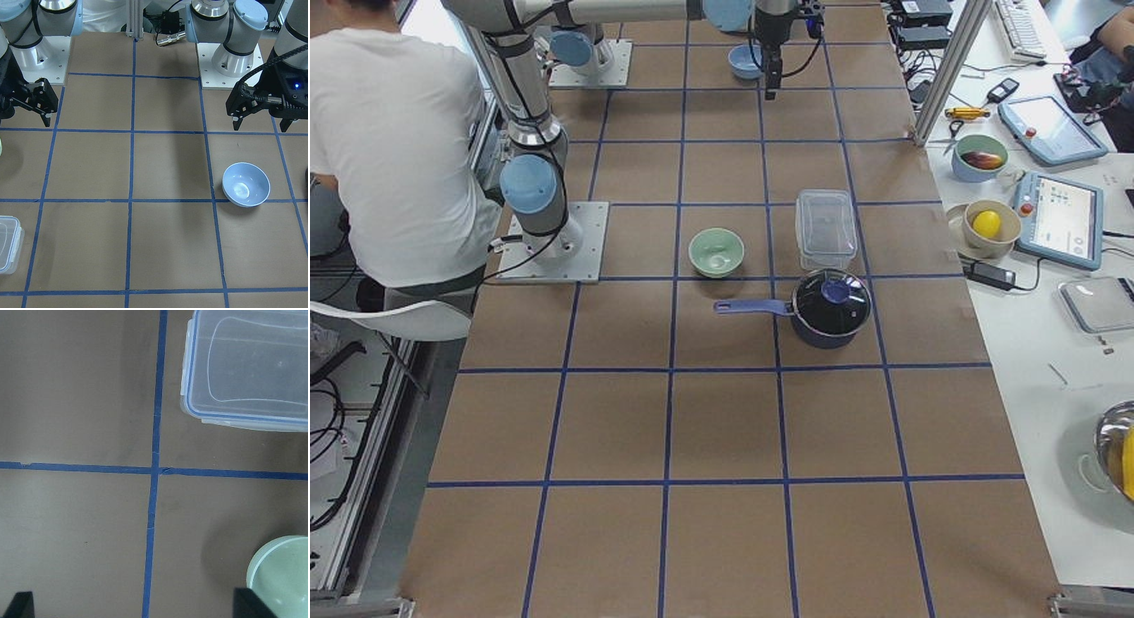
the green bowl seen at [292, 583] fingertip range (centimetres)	42.2
